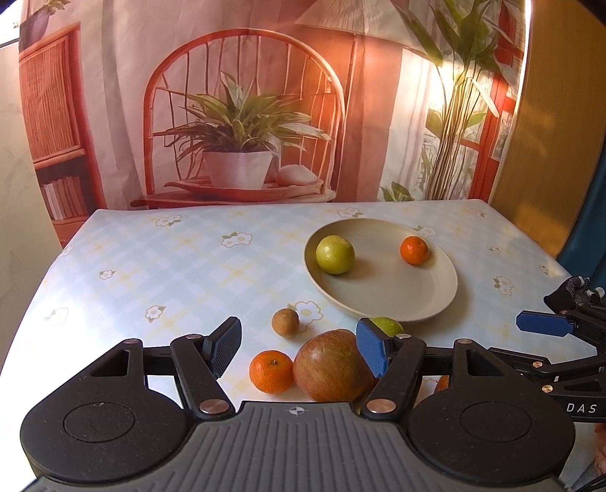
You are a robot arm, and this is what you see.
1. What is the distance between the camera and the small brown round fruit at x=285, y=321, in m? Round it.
0.26 metres
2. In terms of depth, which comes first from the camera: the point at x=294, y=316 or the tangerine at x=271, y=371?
The tangerine at x=271, y=371
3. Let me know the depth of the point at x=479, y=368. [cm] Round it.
8 centimetres
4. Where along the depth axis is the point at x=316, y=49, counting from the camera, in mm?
422 millimetres
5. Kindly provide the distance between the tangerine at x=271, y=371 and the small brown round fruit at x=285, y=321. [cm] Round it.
6 centimetres
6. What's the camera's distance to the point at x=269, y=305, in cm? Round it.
30 centimetres
